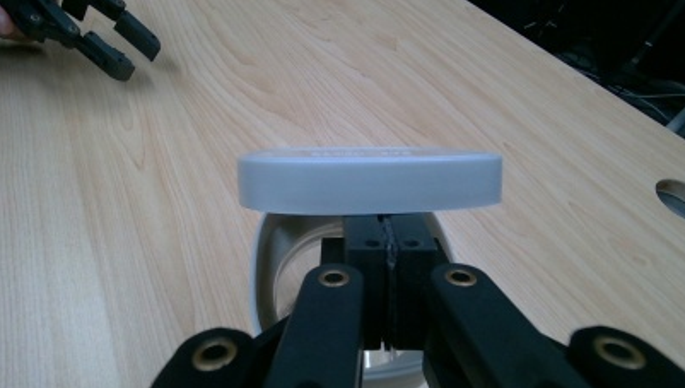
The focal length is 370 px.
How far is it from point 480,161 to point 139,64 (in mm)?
383

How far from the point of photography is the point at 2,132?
11.62 inches

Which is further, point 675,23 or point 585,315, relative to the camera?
point 675,23

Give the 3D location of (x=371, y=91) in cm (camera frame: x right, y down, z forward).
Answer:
(2.9, -10.4, 37.4)

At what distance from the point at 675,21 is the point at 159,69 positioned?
2.08 metres

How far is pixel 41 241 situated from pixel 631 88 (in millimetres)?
2100

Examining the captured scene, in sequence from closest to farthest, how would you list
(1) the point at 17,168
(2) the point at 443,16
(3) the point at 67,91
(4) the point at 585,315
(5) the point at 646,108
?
(4) the point at 585,315, (1) the point at 17,168, (3) the point at 67,91, (2) the point at 443,16, (5) the point at 646,108

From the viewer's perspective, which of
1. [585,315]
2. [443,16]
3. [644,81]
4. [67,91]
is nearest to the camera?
[585,315]

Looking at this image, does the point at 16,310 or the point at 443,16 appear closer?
the point at 16,310

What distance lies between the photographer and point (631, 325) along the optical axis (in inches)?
9.45

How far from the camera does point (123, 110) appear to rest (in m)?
0.32

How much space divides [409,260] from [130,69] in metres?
0.32

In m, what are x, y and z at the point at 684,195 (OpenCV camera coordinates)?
(0.304, 0.001, 0.326)

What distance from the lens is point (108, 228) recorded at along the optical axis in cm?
25.0

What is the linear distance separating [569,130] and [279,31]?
0.33m

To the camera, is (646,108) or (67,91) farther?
(646,108)

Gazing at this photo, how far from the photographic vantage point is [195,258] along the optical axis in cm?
24.2

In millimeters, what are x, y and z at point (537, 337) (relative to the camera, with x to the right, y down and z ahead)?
(29, 21, 55)

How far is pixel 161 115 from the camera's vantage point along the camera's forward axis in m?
0.32

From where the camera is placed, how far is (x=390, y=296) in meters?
0.08

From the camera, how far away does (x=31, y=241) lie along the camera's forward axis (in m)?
0.24

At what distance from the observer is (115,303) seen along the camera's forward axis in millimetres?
219

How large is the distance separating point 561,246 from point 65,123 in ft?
1.33
